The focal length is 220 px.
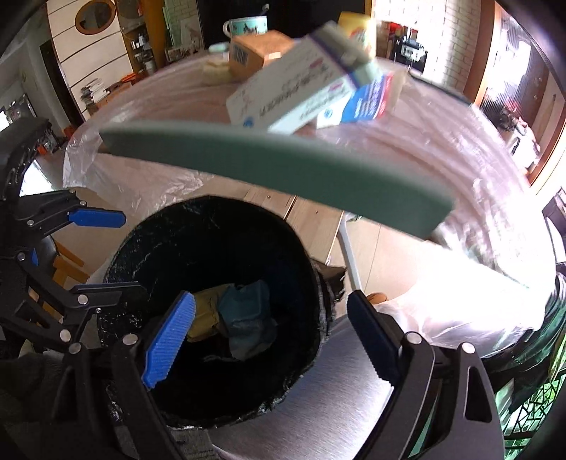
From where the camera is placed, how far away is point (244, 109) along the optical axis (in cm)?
12.2

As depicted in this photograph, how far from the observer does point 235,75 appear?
184mm

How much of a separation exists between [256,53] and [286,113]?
0.111 meters

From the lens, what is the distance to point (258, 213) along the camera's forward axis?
21.7 centimetres

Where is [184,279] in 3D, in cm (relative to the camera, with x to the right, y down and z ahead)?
(-13.3, 6.1, 30.8)

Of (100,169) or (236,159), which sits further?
(100,169)

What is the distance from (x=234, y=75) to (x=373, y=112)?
0.150 meters

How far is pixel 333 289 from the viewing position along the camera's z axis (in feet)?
0.629

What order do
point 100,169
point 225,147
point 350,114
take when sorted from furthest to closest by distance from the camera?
point 100,169 > point 350,114 > point 225,147

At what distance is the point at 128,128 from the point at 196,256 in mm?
197

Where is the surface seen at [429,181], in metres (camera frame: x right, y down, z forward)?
(0.082, -0.030, 0.089)

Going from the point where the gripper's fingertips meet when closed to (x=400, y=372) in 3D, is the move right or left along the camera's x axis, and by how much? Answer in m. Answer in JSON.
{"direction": "right", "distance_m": 0.046}

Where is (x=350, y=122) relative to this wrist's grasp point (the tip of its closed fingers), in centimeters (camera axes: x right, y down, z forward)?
(6.1, -12.8, 1.8)

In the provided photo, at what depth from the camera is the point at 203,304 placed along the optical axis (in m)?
0.298

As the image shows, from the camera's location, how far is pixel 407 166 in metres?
0.121

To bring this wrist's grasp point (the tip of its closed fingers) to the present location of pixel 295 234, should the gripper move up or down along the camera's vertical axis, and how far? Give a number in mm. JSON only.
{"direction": "up", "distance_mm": 40}

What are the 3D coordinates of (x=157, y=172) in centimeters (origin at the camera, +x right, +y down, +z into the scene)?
(-28.2, -16.2, 46.5)

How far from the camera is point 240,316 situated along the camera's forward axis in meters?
0.301

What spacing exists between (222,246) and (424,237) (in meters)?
0.242

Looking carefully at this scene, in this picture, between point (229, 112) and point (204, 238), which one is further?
point (204, 238)

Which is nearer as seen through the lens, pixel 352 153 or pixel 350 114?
pixel 352 153

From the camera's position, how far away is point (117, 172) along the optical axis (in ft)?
0.973

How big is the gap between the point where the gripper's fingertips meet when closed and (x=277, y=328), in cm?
17.8

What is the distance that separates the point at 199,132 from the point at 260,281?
233 millimetres

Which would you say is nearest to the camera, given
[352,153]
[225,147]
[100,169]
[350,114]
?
[352,153]

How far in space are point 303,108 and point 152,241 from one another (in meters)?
0.229

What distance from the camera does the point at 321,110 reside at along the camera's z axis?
105 mm
